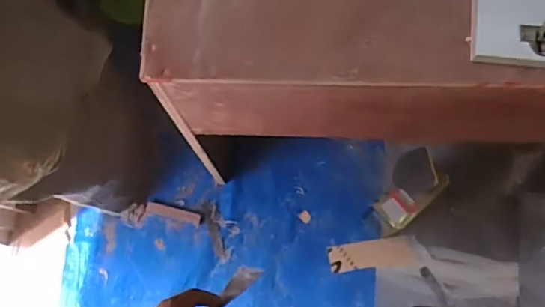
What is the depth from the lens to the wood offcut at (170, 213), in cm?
138.4
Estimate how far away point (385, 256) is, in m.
1.340
